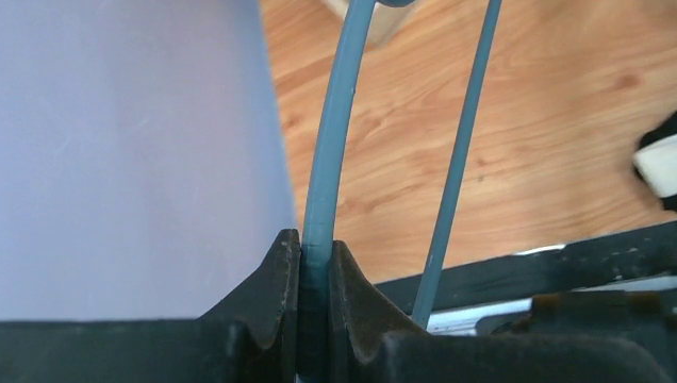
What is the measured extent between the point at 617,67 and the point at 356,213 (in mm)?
272

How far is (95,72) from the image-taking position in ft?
1.296

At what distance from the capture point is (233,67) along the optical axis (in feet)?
1.836

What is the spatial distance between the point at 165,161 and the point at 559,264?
0.368m

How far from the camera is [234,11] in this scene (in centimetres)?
59.1

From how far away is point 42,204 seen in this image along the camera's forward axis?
32.6 centimetres

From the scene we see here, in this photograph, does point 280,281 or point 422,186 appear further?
point 422,186

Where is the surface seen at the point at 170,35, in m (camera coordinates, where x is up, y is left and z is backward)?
(0.169, 0.183, -0.487)

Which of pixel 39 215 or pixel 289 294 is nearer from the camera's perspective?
pixel 289 294

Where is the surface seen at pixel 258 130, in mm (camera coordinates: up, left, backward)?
(74, 97, -548)

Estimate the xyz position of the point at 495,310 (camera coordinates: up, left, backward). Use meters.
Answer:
(-0.107, -0.141, -0.421)

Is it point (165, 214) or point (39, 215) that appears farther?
point (165, 214)

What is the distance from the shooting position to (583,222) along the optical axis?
0.389 meters

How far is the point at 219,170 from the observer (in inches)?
19.40

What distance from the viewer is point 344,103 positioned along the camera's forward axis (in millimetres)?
132

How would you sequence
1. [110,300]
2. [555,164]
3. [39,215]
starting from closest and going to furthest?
1. [39,215]
2. [110,300]
3. [555,164]

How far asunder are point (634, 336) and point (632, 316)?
0.034ft

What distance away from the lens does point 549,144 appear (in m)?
0.406

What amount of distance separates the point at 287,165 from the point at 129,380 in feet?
1.731

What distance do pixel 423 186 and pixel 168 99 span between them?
0.272 metres

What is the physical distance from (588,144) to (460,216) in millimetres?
124

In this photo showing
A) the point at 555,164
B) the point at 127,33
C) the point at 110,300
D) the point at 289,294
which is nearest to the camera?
the point at 289,294

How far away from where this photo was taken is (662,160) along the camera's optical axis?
13.14 inches
